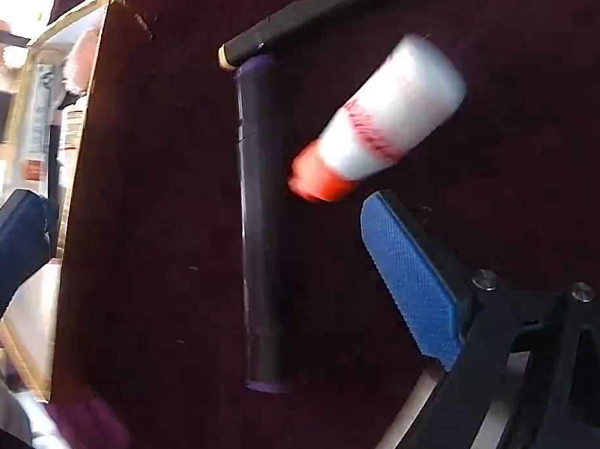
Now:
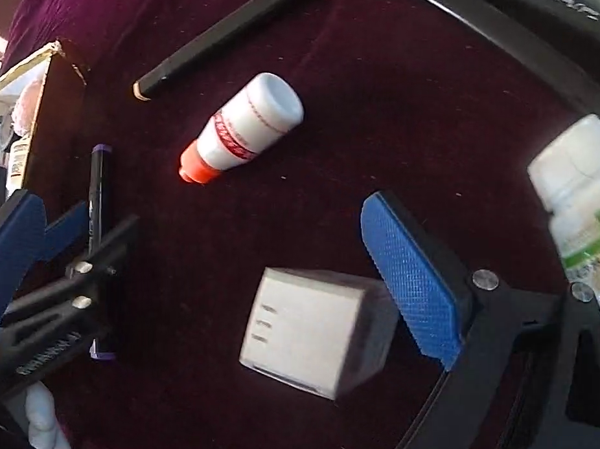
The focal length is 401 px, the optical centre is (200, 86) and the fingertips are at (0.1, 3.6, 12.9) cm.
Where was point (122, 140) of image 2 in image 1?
[201, 113]
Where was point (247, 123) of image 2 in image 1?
[393, 116]
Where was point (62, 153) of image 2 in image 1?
[123, 123]
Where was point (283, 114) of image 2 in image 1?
[440, 103]
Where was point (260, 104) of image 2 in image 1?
[412, 91]
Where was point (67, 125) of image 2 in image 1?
[129, 89]
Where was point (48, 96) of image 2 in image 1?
[105, 53]
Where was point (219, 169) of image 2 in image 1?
[354, 179]
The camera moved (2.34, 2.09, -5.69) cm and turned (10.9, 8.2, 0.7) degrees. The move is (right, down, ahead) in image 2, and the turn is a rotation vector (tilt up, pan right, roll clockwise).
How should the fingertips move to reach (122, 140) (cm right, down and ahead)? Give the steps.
Same point in image 1: (201, 113)
Lens distortion: small
Corrected for the turn = (201, 113) rotated by (-10.9, -8.2, -0.7) degrees = (143, 193)
Disparity in y = 193 - 140 = 53 px
Pixels from centre = 193 - 86 = 107 px
Depth = (focal length × move down - pixels from centre × move ahead) / disparity = (401 × 2.09 - 107 × (-5.69)) / 53 = (838.09 - (-608.83)) / 53 = 1446.92 / 53 = 27.3 cm
Right of the camera = (x - centre x) × depth / focal length = (122 - 200) × 27.3 / 401 = -5.3 cm
Down from the camera = (y - centre y) × depth / focal length = (140 - 86) × 27.3 / 401 = 3.7 cm
Offset = (right, down, depth) - fingertips = (-5.3, 3.7, 27.3) - (0.1, 3.6, 12.9) = (-5.4, 0.1, 14.4) cm
Would the fingertips close on that exact spot? no
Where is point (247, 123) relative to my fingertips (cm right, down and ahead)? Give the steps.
Same point in image 1: (393, 116)
Lens distortion: too large to triangulate
Depth by eye ≈ 16.4 cm
Right of the camera = (x - centre x) × depth / focal length = (247 - 200) × 16.4 / 401 = 1.9 cm
Down from the camera = (y - centre y) × depth / focal length = (123 - 86) × 16.4 / 401 = 1.5 cm
Offset = (right, down, depth) - fingertips = (1.9, 1.5, 16.4) - (0.1, 3.6, 12.9) = (1.8, -2.1, 3.5) cm
Would the fingertips close on that exact spot? no
